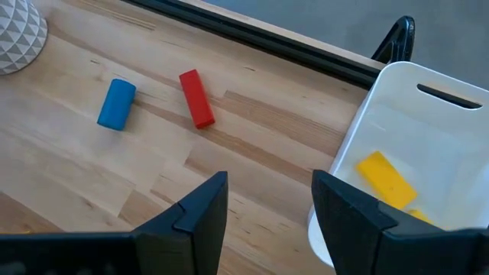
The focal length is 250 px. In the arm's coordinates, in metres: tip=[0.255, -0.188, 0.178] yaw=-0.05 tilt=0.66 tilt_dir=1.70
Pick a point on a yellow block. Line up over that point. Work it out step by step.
Yellow block: pixel (386, 179)
Spot straight below the gripper: (279, 199)
Error right in the image ≈ 0.118 m
Error up in the image ≈ 0.020 m
Image right, in the arm's axes = (cos(yaw), sin(yaw)) = (cos(-0.05), sin(-0.05)) = (0.999, -0.050)
Image up, in the arm's axes = (-sin(yaw), cos(yaw)) = (0.050, 0.999)
Move = error right × image right + error up × image up = 0.118 × (0.999, -0.050) + 0.020 × (0.050, 0.999) = (0.119, 0.014) m
New position = tip + move = (0.255, -0.188) + (0.119, 0.014) = (0.374, -0.174) m
Distance to move = √(0.119² + 0.014²) = 0.120 m
Lined up before the move (within 0.02 m)? 0.120 ≥ 0.02, so no
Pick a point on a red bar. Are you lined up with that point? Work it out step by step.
Red bar: pixel (196, 98)
Spot straight below the gripper: (279, 199)
Error right in the image ≈ -0.101 m
Error up in the image ≈ 0.126 m
Image right, in the arm's axes = (cos(yaw), sin(yaw)) = (cos(-0.05), sin(-0.05)) = (0.999, -0.050)
Image up, in the arm's axes = (-sin(yaw), cos(yaw)) = (0.050, 0.999)
Move = error right × image right + error up × image up = -0.101 × (0.999, -0.050) + 0.126 × (0.050, 0.999) = (-0.095, 0.131) m
New position = tip + move = (0.255, -0.188) + (-0.095, 0.131) = (0.160, -0.057) m
Distance to move = √((-0.095)² + 0.131²) = 0.162 m
Lined up (within 0.02 m)? 0.162 ≥ 0.02, so no
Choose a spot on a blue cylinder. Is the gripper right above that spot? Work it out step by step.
Blue cylinder: pixel (117, 103)
Spot straight below the gripper: (279, 199)
Error right in the image ≈ -0.203 m
Error up in the image ≈ 0.119 m
Image right, in the arm's axes = (cos(yaw), sin(yaw)) = (cos(-0.05), sin(-0.05)) = (0.999, -0.050)
Image up, in the arm's axes = (-sin(yaw), cos(yaw)) = (0.050, 0.999)
Move = error right × image right + error up × image up = -0.203 × (0.999, -0.050) + 0.119 × (0.050, 0.999) = (-0.197, 0.129) m
New position = tip + move = (0.255, -0.188) + (-0.197, 0.129) = (0.058, -0.059) m
Distance to move = √((-0.197)² + 0.129²) = 0.235 m
Lined up (within 0.02 m)? 0.235 ≥ 0.02, so no
